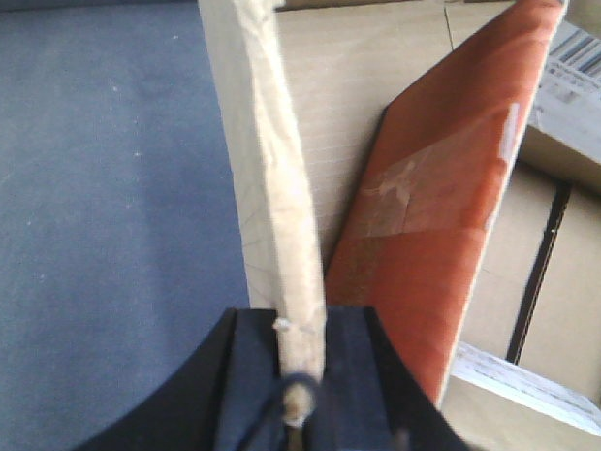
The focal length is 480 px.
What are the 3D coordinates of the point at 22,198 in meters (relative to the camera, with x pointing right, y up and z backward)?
(-0.322, 0.032, -0.557)

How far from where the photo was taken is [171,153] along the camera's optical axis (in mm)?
617

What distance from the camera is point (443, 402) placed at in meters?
0.216

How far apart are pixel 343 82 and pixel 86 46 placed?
548 mm

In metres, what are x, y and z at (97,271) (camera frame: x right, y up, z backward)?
(-0.219, -0.049, -0.522)

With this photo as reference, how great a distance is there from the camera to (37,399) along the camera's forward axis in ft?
1.500

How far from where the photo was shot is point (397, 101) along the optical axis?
0.279 metres

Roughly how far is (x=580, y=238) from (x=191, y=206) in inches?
16.18

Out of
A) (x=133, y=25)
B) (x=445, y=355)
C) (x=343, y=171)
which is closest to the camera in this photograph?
(x=445, y=355)

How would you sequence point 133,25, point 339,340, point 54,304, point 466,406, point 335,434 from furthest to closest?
point 133,25
point 54,304
point 466,406
point 339,340
point 335,434

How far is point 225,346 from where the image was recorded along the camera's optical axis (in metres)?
0.096

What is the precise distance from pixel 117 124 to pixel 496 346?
1.750ft

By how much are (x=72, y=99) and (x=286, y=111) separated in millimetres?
645

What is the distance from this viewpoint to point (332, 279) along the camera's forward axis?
0.874 ft

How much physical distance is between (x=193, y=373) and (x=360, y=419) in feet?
0.098

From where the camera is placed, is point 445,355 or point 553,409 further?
point 553,409

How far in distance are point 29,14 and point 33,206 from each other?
0.338 m

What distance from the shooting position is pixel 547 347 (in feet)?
0.992

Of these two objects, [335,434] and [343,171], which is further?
[343,171]

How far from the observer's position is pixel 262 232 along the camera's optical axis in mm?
116

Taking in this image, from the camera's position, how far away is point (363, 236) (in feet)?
0.789

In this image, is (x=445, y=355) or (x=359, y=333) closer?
(x=359, y=333)

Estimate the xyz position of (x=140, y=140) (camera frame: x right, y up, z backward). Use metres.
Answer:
(-0.210, 0.111, -0.623)
